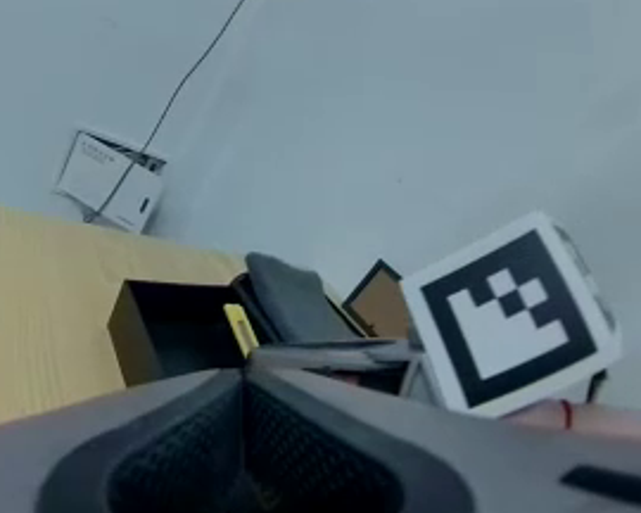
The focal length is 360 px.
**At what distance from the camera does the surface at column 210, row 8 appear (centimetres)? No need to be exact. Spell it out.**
seventy-eight centimetres

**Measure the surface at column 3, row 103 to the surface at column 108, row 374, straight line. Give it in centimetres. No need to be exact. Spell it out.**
eighty-three centimetres

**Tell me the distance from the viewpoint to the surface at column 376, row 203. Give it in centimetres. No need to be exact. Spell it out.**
sixty-seven centimetres

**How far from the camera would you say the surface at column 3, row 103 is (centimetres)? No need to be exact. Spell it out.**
sixty centimetres

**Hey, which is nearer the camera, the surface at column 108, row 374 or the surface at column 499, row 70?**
the surface at column 108, row 374

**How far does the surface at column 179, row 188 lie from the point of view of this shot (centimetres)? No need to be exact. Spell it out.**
ninety-eight centimetres

